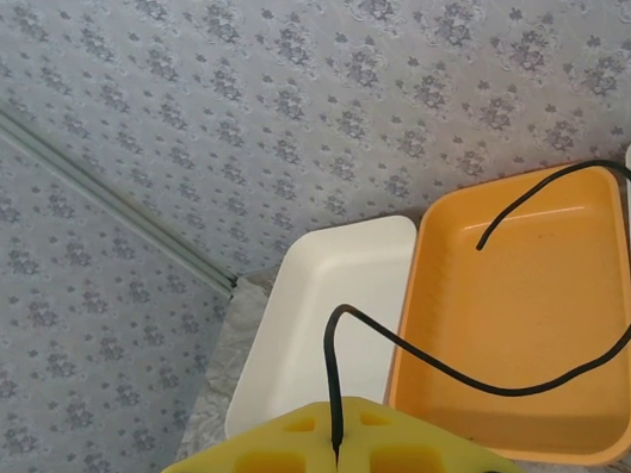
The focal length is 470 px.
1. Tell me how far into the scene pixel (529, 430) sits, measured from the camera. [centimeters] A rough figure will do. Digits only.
48
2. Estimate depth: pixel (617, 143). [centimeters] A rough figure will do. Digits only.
56
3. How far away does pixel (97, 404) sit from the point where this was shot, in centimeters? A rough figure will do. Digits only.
78
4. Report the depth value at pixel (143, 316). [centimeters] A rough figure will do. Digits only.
88
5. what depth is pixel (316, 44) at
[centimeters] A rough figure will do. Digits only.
55
